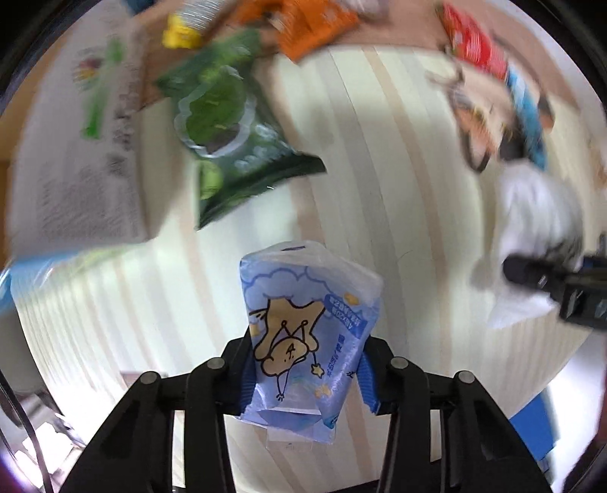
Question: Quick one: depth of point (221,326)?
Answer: 6.1 inches.

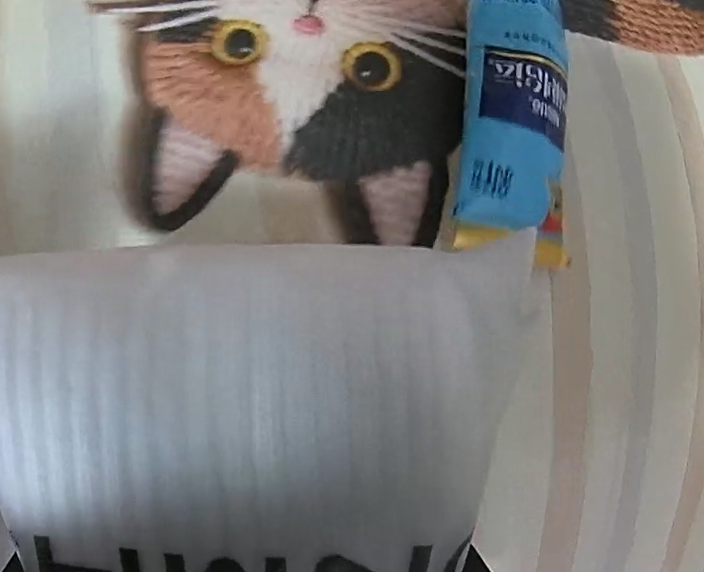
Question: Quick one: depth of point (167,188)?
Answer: 4.2 inches.

